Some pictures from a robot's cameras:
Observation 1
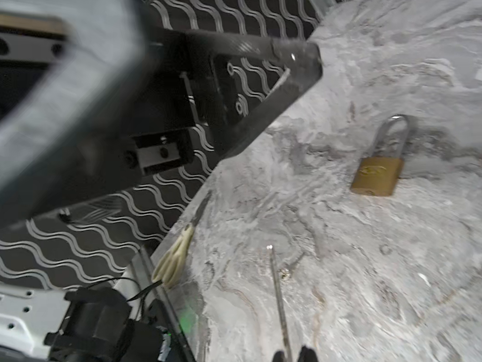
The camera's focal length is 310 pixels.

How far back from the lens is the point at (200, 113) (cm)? 18.1
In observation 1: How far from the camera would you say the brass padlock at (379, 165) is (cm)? 35.2
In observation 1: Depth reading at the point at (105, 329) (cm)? 41.4
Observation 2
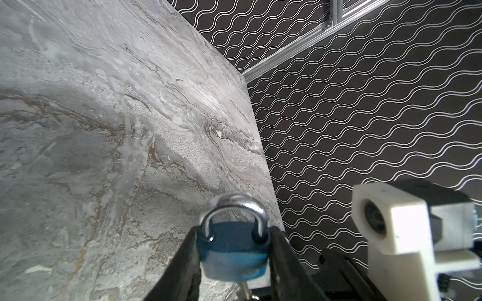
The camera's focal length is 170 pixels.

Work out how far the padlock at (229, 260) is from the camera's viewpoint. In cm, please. 7.9
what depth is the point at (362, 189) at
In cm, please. 11.3
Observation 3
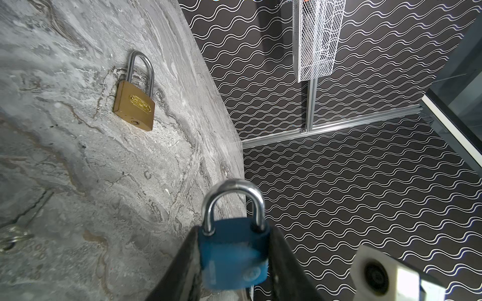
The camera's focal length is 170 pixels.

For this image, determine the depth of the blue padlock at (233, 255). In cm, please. 8.3
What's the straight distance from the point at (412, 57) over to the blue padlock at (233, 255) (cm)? 98.7
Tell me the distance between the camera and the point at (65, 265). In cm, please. 14.1
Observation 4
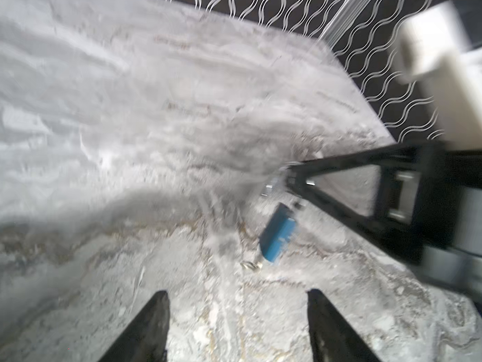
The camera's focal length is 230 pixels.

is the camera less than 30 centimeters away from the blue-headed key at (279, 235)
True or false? True.
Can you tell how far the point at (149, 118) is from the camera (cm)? 25.2
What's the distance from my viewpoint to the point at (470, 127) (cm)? 12.6
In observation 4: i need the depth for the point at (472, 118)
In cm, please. 12.3
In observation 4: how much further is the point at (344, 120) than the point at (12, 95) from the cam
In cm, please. 27.0
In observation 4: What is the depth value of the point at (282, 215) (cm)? 17.5
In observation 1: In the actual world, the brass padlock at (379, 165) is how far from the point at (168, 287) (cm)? 42.0
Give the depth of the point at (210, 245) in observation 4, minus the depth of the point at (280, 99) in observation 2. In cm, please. -49.8
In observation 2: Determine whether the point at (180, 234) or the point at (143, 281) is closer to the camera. point at (143, 281)
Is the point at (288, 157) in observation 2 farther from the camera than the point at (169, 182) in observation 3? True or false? True.
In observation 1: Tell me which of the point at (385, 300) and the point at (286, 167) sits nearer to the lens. point at (385, 300)
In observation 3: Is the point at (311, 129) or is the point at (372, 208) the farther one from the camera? point at (311, 129)
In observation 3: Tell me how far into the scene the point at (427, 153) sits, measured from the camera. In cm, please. 74.2
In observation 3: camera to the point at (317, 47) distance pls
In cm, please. 55.2
